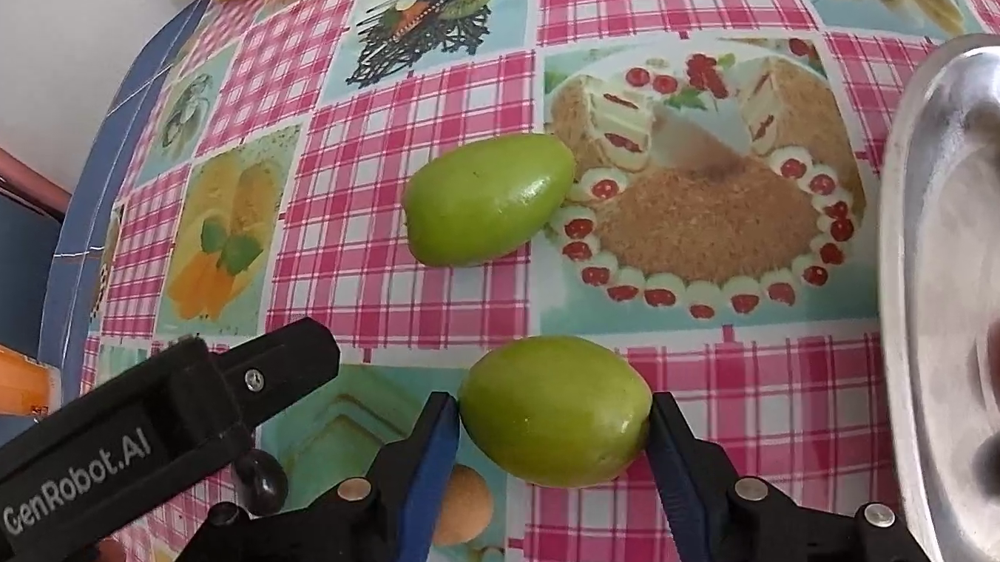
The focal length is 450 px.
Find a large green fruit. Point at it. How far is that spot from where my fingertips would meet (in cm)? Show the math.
Where the fingertips would meet: at (550, 412), depth ≈ 12.9 cm
Large green fruit: at (558, 411), depth ≈ 10.0 cm
Forward = object depth - fingertip depth = 10.0 - 12.9 = -2.9 cm
Right of the fingertips ≈ 0.2 cm
Down from the fingertips ≈ -0.9 cm
Distance = sqrt(forward^2 + right^2 + down^2) = sqrt((-2.9)^2 + 0.2^2 + (-0.9)^2) = 3.0 cm
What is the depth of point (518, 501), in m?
0.129
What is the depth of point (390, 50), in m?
0.202
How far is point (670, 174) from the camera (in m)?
0.145
